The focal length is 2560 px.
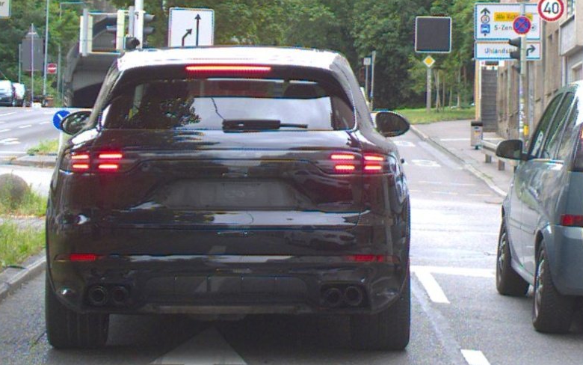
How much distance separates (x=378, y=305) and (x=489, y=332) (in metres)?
2.19

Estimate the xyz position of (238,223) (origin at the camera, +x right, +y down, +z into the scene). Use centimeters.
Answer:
(-27, 21, 1313)

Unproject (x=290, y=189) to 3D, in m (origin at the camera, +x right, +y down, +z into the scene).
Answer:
(-0.01, 0.04, 13.17)

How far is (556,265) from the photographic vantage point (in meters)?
16.0

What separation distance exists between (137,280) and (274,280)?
28.5 inches

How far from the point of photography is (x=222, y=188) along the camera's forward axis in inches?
521

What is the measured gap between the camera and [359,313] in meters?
13.7

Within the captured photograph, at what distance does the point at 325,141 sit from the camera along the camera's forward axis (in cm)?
1313

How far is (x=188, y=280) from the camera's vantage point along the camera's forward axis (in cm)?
1314

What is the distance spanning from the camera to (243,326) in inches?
545

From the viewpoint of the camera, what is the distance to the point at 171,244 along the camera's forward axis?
43.1ft

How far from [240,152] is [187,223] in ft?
1.48

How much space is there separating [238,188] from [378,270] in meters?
0.83

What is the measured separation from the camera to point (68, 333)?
13.8 metres

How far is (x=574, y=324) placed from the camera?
1551 centimetres

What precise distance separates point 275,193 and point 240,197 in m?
0.18

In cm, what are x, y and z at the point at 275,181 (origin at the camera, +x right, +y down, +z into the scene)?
(-8, -1, 1311)
